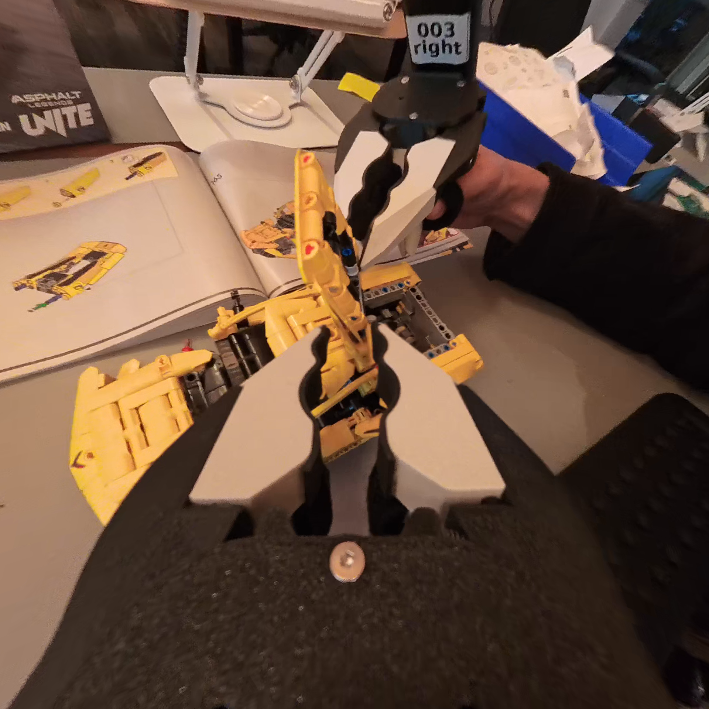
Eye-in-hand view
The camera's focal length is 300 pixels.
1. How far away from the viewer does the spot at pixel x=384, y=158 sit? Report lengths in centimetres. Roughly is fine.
20 centimetres from the camera.
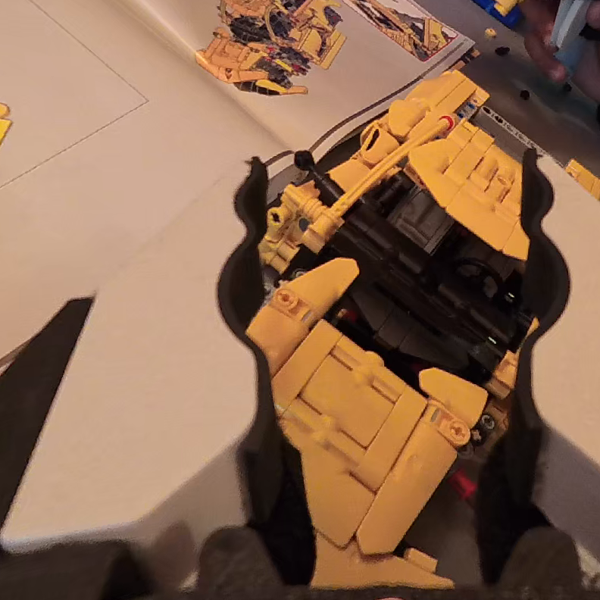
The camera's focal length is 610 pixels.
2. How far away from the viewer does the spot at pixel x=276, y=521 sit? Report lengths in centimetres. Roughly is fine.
16 centimetres from the camera.
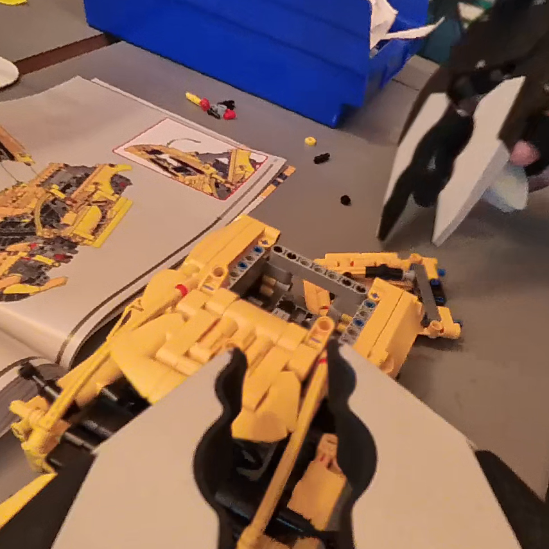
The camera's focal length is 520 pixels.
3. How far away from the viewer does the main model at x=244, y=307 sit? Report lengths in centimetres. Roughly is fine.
20 centimetres from the camera.
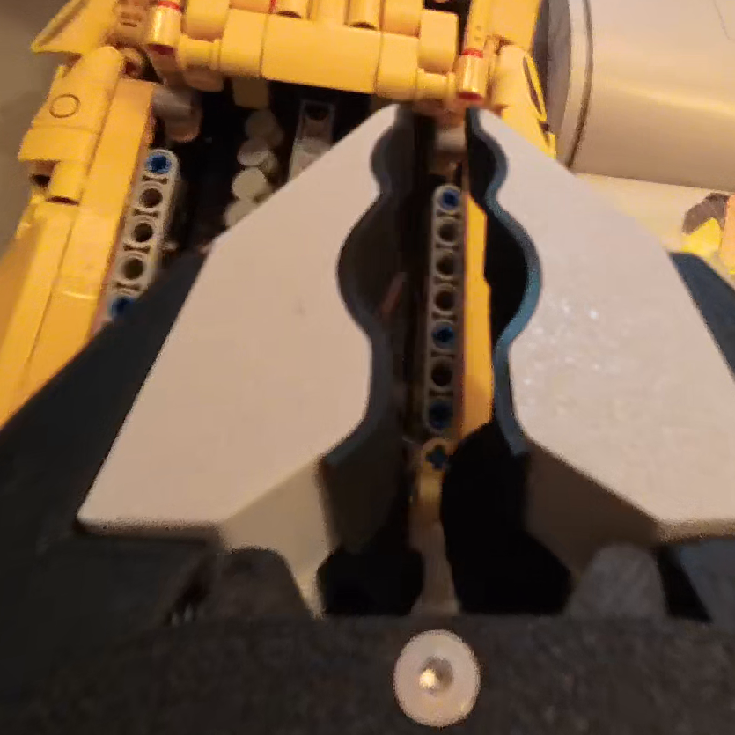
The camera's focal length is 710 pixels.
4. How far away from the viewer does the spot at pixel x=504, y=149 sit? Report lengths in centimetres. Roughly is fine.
11 centimetres from the camera.
